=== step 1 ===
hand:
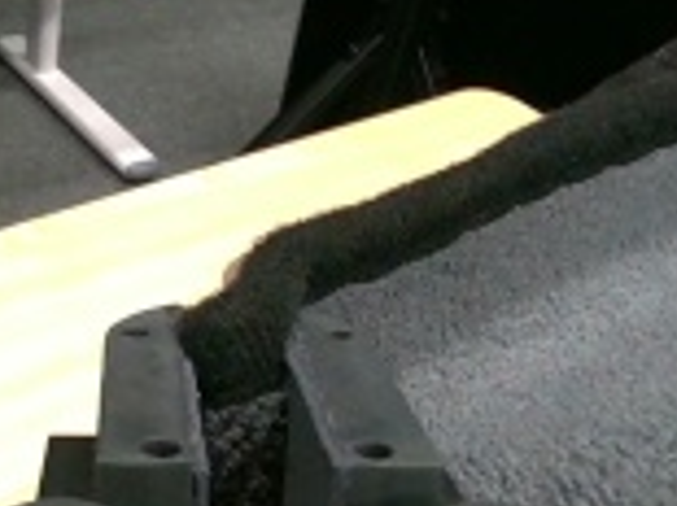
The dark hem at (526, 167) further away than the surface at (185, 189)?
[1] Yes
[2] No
[2] No
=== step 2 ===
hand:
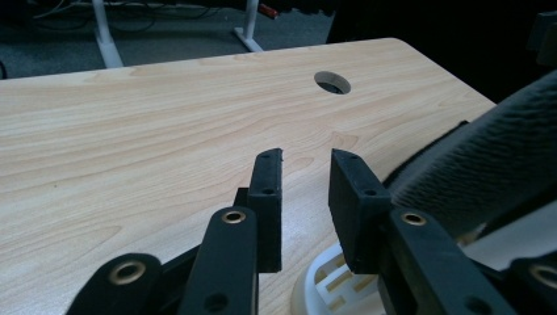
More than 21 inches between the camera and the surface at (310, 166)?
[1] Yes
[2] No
[2] No
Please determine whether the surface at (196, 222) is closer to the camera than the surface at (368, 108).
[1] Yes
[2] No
[1] Yes
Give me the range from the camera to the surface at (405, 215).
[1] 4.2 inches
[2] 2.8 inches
[2] 2.8 inches
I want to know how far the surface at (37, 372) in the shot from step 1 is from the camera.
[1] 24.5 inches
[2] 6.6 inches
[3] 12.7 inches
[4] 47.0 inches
[3] 12.7 inches
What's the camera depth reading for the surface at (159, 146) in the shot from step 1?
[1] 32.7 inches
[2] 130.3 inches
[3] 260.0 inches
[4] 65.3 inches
[4] 65.3 inches
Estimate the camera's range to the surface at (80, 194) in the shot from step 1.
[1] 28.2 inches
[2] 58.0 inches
[2] 58.0 inches
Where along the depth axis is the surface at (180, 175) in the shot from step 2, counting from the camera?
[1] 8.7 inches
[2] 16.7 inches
[1] 8.7 inches
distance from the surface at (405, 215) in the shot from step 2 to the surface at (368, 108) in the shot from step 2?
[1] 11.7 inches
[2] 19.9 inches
[1] 11.7 inches
